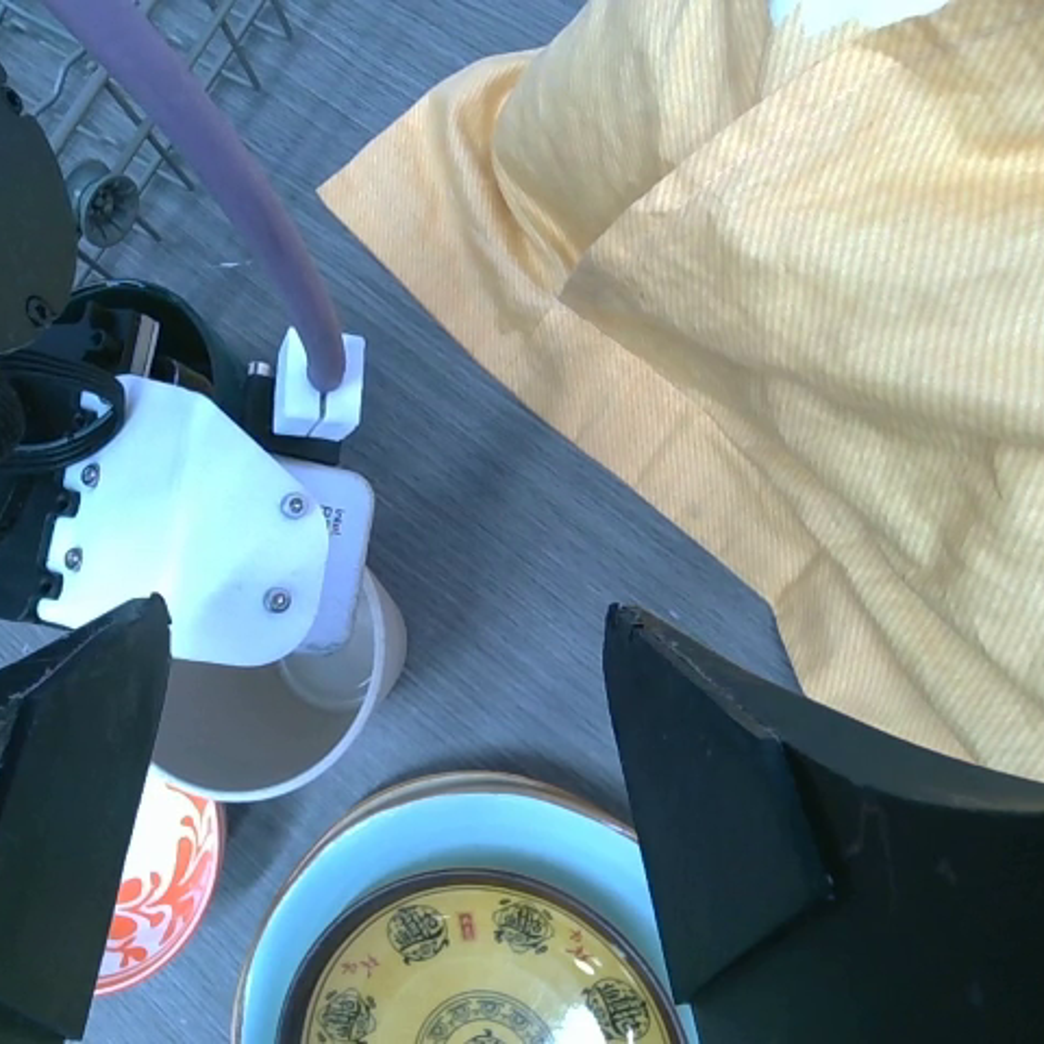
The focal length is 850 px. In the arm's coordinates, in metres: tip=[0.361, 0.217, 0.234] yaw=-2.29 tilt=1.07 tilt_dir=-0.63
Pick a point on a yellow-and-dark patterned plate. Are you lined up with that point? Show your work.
Yellow-and-dark patterned plate: at (453, 955)
Going straight down, the gripper lands at: (472, 658)
Error right in the picture ~ -0.007 m
Error up in the picture ~ -0.112 m
Picture right, in the arm's axes = (cos(yaw), sin(yaw)) = (cos(-2.29), sin(-2.29)) = (-0.659, -0.752)
Picture up, in the arm's axes = (-sin(yaw), cos(yaw)) = (0.752, -0.659)
Move = error right * picture right + error up * picture up = -0.007 * (-0.659, -0.752) + (-0.112) * (0.752, -0.659) = (-0.080, 0.079) m
Goal = tip + move = (0.361, 0.217) + (-0.080, 0.079) = (0.281, 0.296) m
Distance to move = sqrt((-0.080)**2 + 0.079**2) = 0.112 m
Lined up (within 0.02 m)? 0.112 >= 0.02, so no
